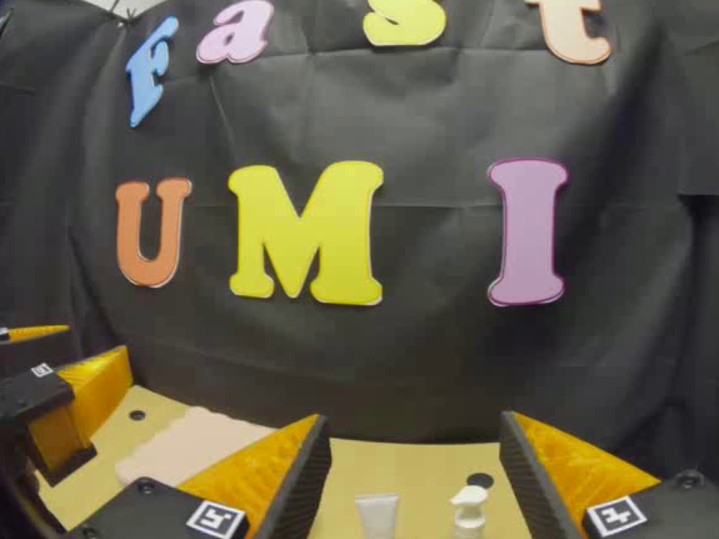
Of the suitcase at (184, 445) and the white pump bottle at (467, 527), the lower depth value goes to the white pump bottle.
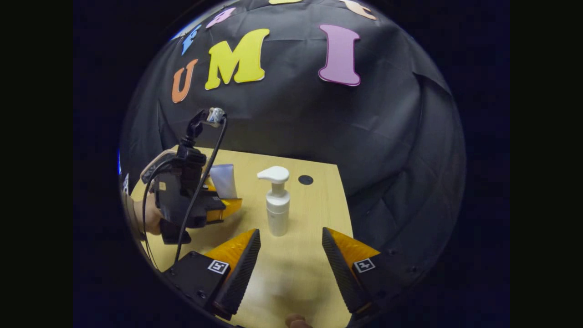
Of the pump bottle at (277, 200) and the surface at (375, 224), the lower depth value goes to the pump bottle at (277, 200).
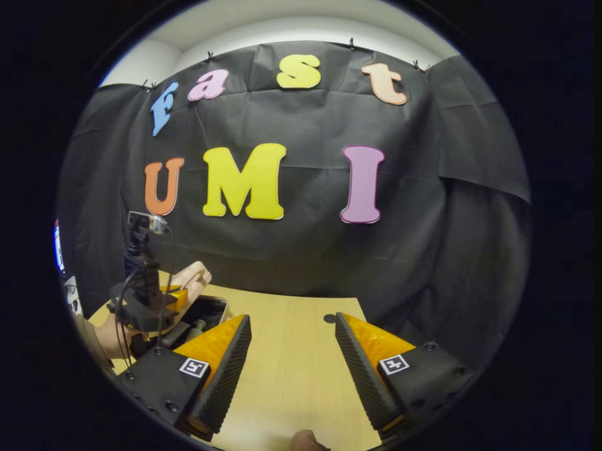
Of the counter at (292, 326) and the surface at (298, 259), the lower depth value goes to the counter at (292, 326).
